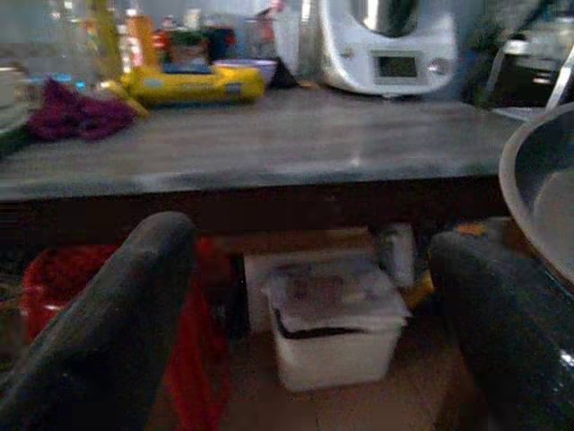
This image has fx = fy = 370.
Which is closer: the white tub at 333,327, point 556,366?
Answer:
Point 556,366
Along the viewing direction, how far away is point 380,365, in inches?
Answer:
Approx. 37.8 in
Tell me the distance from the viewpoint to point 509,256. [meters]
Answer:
Approx. 0.077 m
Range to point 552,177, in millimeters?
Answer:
Approx. 207 mm
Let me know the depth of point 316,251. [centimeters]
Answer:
Approx. 99.2 cm
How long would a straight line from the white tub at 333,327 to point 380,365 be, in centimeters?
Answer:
Approx. 23.3 cm
